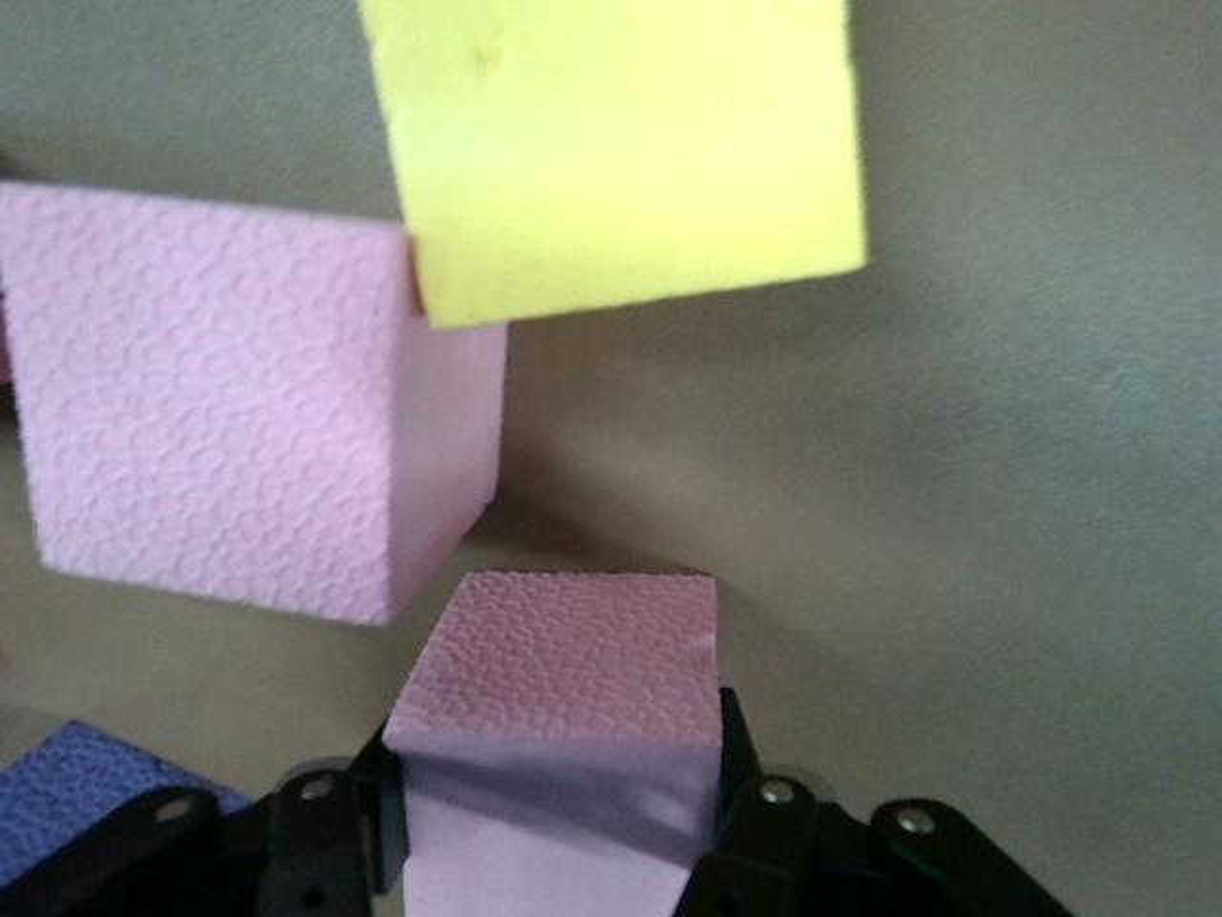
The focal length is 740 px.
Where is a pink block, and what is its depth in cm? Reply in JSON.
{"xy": [252, 428], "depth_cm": 10.7}
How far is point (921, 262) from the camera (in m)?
0.15
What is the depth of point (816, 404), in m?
0.16
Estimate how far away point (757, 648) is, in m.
0.18
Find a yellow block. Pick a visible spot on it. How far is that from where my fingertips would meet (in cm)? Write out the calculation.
Where the fingertips would meet: at (570, 746), depth ≈ 16.4 cm
Yellow block: at (596, 153), depth ≈ 9.3 cm
Forward = object depth - fingertip depth = 9.3 - 16.4 = -7.1 cm
Right of the fingertips ≈ 0.8 cm
Down from the fingertips ≈ -10.2 cm
Total distance = sqrt(forward^2 + right^2 + down^2) = sqrt((-7.1)^2 + 0.8^2 + (-10.2)^2) = 12.5 cm
